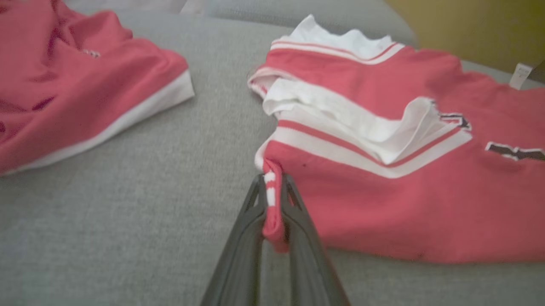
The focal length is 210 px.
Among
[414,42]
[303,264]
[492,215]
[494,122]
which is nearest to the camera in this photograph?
[303,264]

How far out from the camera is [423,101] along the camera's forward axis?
0.437 feet

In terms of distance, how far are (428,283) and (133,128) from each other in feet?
0.677

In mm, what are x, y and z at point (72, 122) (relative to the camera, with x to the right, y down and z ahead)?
(-117, -23, 117)

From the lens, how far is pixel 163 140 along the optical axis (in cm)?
13.9

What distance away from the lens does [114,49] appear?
138 mm

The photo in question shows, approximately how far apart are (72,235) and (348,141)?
0.516 ft

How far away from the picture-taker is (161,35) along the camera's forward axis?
229mm

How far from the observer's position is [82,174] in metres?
0.118

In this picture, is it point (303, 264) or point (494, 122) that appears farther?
point (494, 122)

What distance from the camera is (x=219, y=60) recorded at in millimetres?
206

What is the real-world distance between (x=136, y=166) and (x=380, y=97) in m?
0.202

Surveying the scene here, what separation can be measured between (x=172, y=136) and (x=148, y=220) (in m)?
0.058

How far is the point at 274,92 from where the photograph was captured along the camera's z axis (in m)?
0.139

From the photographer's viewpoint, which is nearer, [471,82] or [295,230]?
[295,230]

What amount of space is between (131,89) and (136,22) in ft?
0.600

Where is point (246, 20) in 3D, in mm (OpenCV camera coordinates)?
(-55, -306, 443)

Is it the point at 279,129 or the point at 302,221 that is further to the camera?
the point at 279,129

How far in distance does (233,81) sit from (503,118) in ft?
0.928

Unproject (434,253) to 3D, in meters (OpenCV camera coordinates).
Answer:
(0.092, 0.052, 0.114)

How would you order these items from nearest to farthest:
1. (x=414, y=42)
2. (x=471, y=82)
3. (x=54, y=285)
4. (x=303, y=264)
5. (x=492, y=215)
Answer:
(x=303, y=264)
(x=54, y=285)
(x=492, y=215)
(x=471, y=82)
(x=414, y=42)

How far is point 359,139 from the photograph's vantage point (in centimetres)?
13.7

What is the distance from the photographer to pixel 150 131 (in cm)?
14.2
